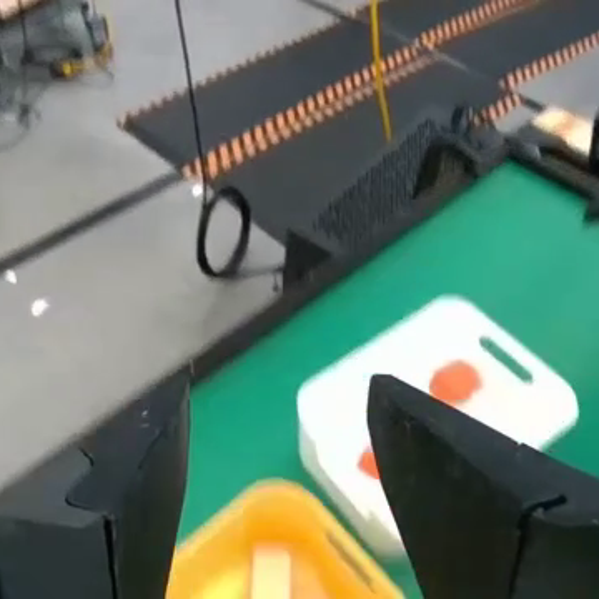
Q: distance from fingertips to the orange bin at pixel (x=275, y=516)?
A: 32 centimeters
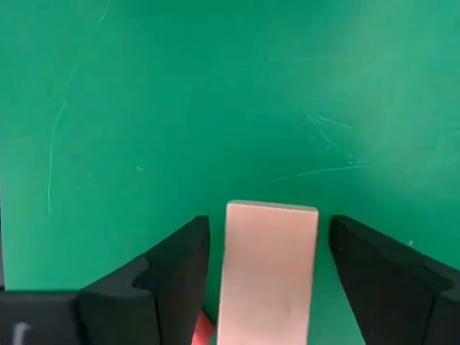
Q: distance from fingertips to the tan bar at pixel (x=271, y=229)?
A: 2 centimeters
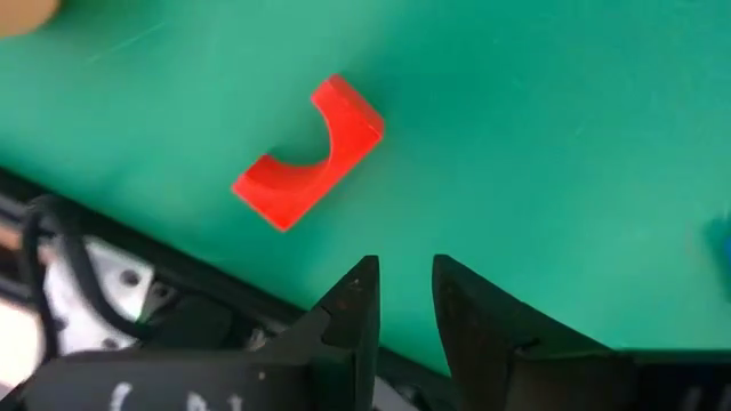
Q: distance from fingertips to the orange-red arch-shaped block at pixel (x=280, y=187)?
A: 7 centimeters
